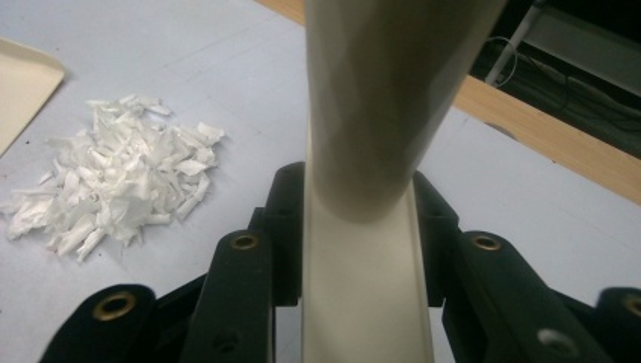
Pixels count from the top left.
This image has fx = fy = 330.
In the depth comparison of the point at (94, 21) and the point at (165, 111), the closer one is the point at (165, 111).
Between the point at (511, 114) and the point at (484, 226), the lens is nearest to the point at (484, 226).
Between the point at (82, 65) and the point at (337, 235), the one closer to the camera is the point at (337, 235).
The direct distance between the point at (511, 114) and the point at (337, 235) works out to 0.34 m.
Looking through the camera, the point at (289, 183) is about 0.09 m away.
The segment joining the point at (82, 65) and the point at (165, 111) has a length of 0.10 m.
